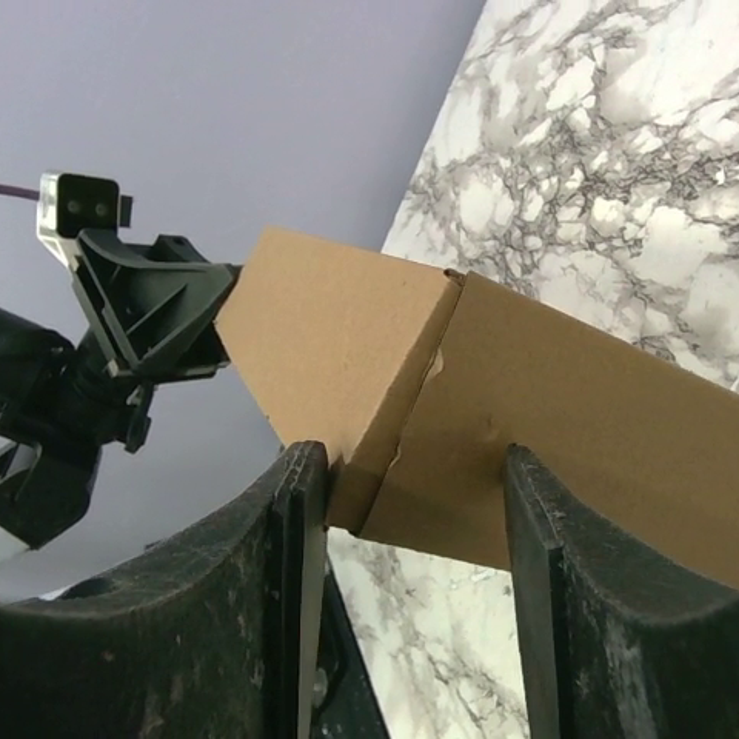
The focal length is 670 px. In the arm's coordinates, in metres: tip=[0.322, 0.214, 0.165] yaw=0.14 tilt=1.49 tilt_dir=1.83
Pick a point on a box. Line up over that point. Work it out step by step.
Box: at (402, 362)
Where the gripper would land: (422, 458)
Offset right in the image ~ 0.014 m (measured in the arm's xy plane; from this camera angle, the point appears left of the landing spot)
Offset up in the image ~ 0.013 m
Image right, in the arm's axes = (cos(yaw), sin(yaw)) = (cos(0.14), sin(0.14)) = (0.990, 0.140)
Image up, in the arm's axes = (-sin(yaw), cos(yaw)) = (-0.140, 0.990)
Move = offset right * image right + offset up * image up = 0.014 * (0.990, 0.140) + 0.013 * (-0.140, 0.990) = (0.012, 0.015) m
Goal = tip + move = (0.322, 0.214) + (0.012, 0.015) = (0.334, 0.229) m
Length of the move = sqrt(0.012**2 + 0.015**2) = 0.019 m
Lined up before moving (within 0.02 m)? 0.019 < 0.02, so yes
